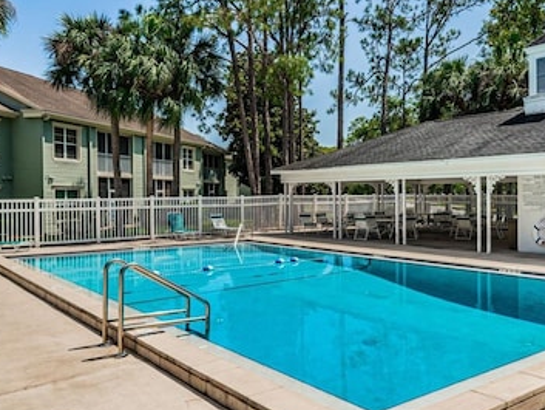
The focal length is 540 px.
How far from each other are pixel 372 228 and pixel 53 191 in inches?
553

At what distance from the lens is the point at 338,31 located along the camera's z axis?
3030cm

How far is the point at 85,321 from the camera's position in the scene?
7.50 m

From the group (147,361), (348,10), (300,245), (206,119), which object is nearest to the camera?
(147,361)

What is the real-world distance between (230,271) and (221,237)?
6744 mm

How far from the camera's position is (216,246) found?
728 inches

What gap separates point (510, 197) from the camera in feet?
76.1

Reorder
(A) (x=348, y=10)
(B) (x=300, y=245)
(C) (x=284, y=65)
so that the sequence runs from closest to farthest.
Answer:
(B) (x=300, y=245)
(C) (x=284, y=65)
(A) (x=348, y=10)

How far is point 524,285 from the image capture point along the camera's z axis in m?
10.2

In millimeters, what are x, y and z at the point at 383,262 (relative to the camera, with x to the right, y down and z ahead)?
(2951, 1508, 14084)

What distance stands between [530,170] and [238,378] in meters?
11.3

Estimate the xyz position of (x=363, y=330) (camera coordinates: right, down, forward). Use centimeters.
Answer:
(137, 187, 798)

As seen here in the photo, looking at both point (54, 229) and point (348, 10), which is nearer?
point (54, 229)

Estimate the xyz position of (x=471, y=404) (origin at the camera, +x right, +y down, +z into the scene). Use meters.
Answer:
(1.47, 1.47, 3.84)

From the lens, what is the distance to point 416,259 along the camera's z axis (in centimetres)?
1350

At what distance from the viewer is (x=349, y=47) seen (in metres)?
34.5

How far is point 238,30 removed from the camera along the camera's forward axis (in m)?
26.7

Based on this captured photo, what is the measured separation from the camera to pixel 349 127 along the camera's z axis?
54.6 meters

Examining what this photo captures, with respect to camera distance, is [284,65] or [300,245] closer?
[300,245]

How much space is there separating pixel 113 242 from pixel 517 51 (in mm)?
20409

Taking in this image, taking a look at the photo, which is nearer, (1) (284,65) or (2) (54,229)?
(2) (54,229)

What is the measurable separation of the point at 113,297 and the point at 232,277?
9.88 feet

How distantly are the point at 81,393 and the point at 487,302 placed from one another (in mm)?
6943
